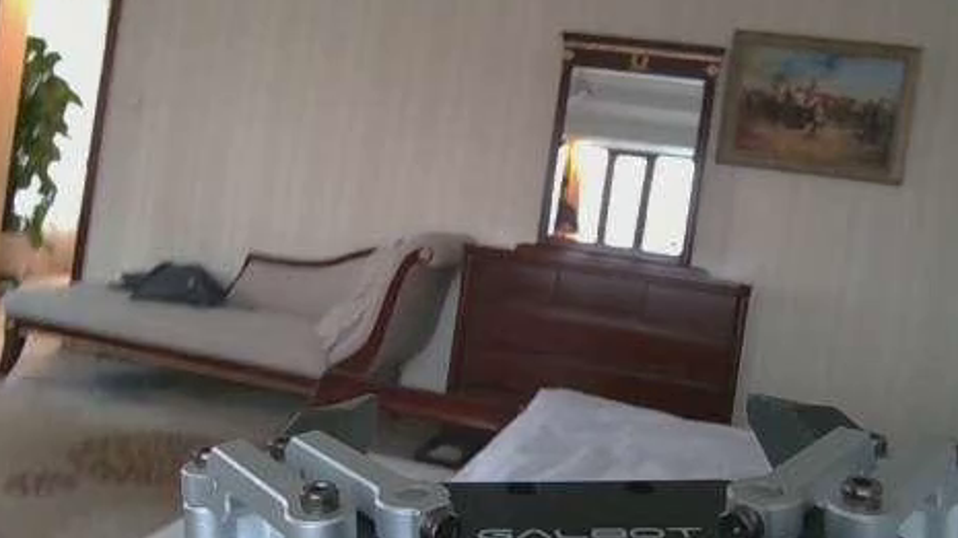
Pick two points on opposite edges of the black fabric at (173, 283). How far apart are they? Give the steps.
Physical size ≈ 46.1 cm
Edges: (122, 279), (223, 287)
Apparent size = √((223 − 122)² + (287 − 279)²) = 101 px
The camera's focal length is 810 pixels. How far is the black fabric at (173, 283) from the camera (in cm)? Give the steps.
Distance from the camera = focal length × physical size ÷ apparent size = 810 × 46.1 ÷ 101 = 369.7 cm
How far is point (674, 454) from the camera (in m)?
1.400
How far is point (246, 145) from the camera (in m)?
3.908
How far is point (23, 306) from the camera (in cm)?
331.5
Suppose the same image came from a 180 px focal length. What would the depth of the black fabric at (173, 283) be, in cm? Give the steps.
Distance from the camera = focal length × physical size ÷ apparent size = 180 × 46.1 ÷ 101 = 82.2 cm
